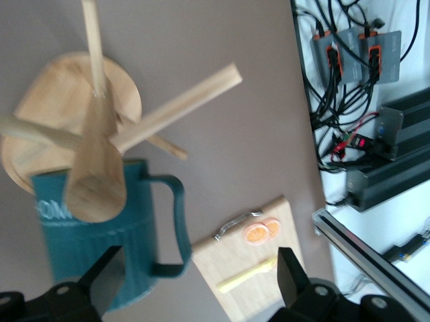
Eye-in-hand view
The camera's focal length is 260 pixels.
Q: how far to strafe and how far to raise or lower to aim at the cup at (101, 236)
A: left: 2.5 in, up: 0.6 in
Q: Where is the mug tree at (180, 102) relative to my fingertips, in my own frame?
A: left: 0.3 in, up: 3.8 in, back: 0.9 in
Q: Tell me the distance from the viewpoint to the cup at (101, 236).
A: 6.5 in
